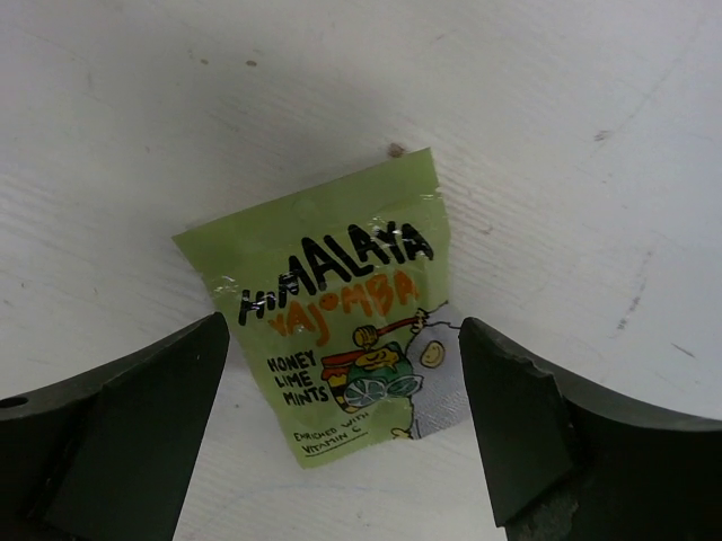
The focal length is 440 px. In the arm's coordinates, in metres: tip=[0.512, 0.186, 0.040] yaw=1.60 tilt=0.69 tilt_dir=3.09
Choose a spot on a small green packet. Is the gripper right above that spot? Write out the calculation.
Small green packet: pixel (324, 276)
Spot straight below the gripper: (342, 320)
Gap right in the picture ~ -0.007 m
Gap up in the picture ~ 0.015 m
Picture right, in the arm's axes = (cos(yaw), sin(yaw)) = (cos(1.60), sin(1.60)) = (-0.029, 1.000)
Picture up, in the arm's axes = (-sin(yaw), cos(yaw)) = (-1.000, -0.029)
Move = gap right * picture right + gap up * picture up = -0.007 * (-0.029, 1.000) + 0.015 * (-1.000, -0.029) = (-0.015, -0.007) m
Goal = tip + move = (0.512, 0.186) + (-0.015, -0.007) = (0.497, 0.179) m
Length of the move = sqrt((-0.015)**2 + (-0.007)**2) = 0.017 m
Lined up (within 0.02 m)? 0.017 < 0.02, so yes
